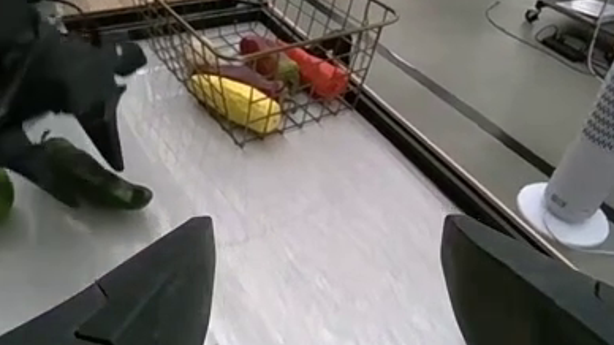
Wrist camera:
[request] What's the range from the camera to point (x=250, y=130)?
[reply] Approximately 57.3 cm
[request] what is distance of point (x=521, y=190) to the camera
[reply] Approximately 181.4 cm
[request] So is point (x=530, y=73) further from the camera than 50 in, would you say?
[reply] Yes
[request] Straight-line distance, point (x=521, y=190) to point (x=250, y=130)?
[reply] Approximately 148.1 cm
